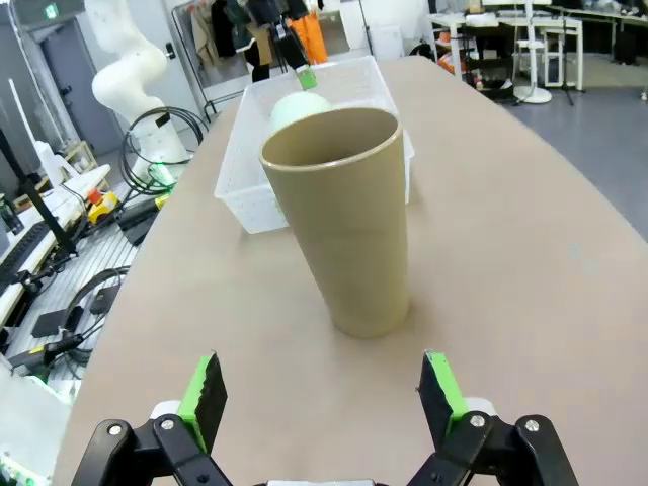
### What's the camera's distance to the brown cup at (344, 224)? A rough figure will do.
About 0.20 m from the camera.

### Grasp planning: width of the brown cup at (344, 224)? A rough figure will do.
It's about 0.07 m across.

